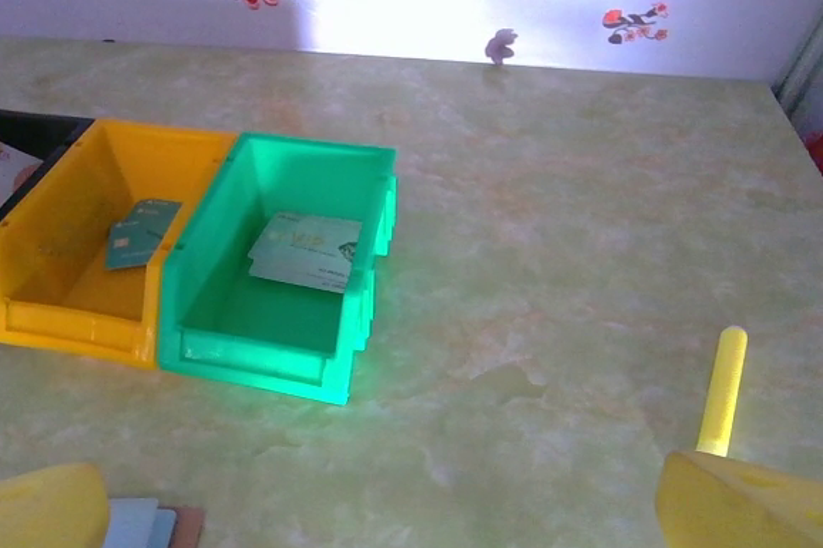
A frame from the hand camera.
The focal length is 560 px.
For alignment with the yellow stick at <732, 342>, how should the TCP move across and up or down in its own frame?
Move 24.0 cm right and 12.7 cm down.
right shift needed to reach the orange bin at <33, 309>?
No.
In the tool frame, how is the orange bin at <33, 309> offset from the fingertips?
Shift 21.8 cm left, 9.9 cm down and 23.9 cm forward.
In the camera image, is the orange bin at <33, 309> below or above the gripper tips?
The orange bin at <33, 309> appears above the gripper tips in the camera image.
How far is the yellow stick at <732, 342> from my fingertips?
About 36.6 cm from the yellow stick at <732, 342>.
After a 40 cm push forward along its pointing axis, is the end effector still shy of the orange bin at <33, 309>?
No.
